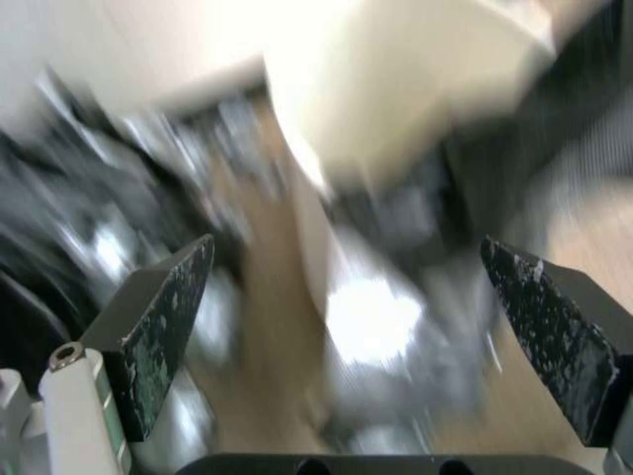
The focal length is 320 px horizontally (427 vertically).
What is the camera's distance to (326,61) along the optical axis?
32.4cm

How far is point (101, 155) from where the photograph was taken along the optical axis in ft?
1.28

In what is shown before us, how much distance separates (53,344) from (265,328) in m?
0.23

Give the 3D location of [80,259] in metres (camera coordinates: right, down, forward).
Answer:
(-0.215, 0.014, 0.292)

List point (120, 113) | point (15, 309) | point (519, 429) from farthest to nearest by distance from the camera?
point (120, 113), point (519, 429), point (15, 309)

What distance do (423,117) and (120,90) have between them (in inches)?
17.10

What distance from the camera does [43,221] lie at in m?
0.28

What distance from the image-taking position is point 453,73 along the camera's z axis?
35.7 centimetres

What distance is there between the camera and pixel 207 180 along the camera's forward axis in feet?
1.68

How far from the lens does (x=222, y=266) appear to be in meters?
0.39

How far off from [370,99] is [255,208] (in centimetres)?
23.8

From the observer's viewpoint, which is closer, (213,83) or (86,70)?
(86,70)

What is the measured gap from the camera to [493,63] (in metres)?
0.33

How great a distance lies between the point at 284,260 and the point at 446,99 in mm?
274

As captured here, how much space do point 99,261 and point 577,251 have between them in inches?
25.74

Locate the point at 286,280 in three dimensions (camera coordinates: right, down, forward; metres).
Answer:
(-0.043, 0.045, 0.477)

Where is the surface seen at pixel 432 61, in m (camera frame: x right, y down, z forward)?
(0.132, -0.150, 0.360)

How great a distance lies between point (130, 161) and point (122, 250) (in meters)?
0.14

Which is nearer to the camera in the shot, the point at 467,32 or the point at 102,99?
the point at 467,32

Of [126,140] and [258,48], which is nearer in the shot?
[126,140]

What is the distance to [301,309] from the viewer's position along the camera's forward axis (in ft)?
1.50

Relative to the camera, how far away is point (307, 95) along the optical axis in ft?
1.04

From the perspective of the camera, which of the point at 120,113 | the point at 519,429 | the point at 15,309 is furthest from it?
the point at 120,113
